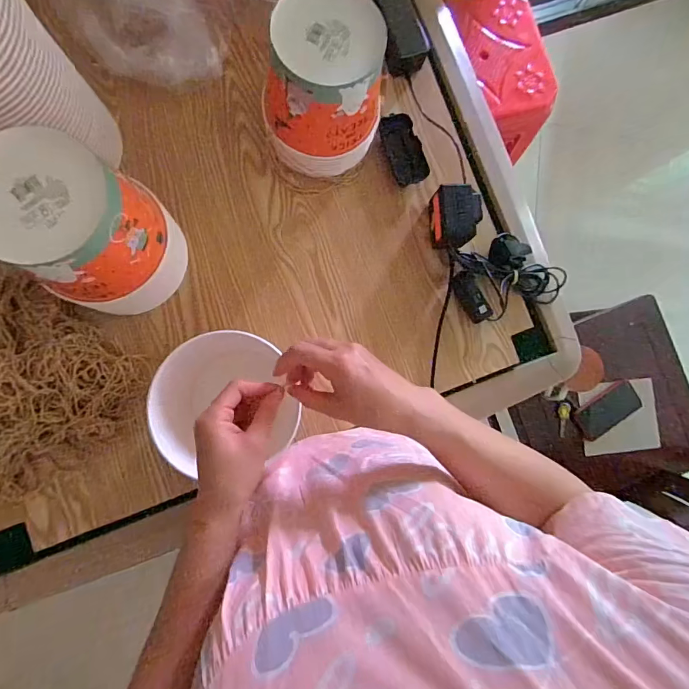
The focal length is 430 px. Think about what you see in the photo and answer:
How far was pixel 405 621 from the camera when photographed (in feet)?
0.892

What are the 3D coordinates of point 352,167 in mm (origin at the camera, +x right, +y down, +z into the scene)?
(13, -268, 623)

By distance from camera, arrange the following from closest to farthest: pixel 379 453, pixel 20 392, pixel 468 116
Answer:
pixel 379 453 → pixel 20 392 → pixel 468 116

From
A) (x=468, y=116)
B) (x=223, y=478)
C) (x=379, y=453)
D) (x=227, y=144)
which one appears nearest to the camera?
(x=223, y=478)

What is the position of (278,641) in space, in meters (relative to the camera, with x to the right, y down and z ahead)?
(-0.043, 0.188, 0.288)

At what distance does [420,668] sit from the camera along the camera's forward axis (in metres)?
0.247

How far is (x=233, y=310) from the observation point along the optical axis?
1.981 ft

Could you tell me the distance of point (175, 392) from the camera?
1.581ft

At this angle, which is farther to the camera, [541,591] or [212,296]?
[212,296]

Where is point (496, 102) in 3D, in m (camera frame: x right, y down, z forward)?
(0.320, -0.510, 0.860)

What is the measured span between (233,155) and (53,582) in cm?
64.4

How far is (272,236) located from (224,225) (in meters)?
0.070

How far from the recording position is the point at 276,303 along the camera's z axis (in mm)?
615

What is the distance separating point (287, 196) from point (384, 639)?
0.541m

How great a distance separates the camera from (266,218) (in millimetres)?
615

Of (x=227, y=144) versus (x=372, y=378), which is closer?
(x=372, y=378)

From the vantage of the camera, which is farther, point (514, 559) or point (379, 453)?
point (379, 453)

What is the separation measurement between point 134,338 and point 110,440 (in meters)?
0.136

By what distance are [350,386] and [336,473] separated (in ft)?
0.418

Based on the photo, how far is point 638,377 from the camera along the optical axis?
105.6cm

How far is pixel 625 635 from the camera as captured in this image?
23.4 cm

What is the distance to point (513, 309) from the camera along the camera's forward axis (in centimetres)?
64.7

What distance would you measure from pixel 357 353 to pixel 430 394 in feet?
0.264
